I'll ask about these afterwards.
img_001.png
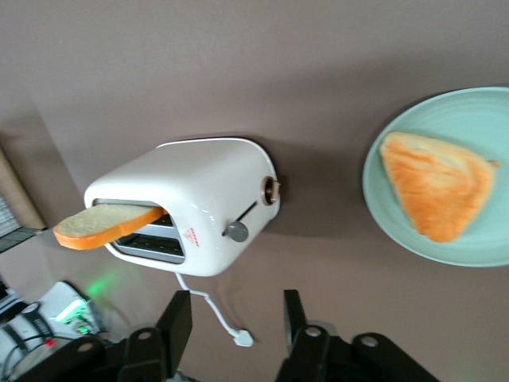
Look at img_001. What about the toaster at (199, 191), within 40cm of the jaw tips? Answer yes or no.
yes
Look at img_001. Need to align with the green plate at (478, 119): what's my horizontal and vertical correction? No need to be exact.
right: 22cm, up: 10cm
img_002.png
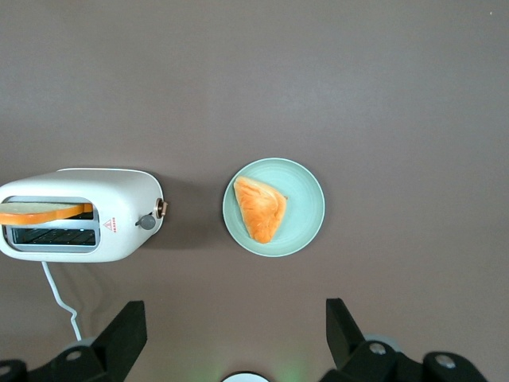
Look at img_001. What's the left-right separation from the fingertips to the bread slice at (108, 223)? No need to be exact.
left: 15cm
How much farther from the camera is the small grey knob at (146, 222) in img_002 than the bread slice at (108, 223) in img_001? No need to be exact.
15cm
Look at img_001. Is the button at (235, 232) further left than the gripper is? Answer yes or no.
yes
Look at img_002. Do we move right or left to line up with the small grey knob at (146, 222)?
left
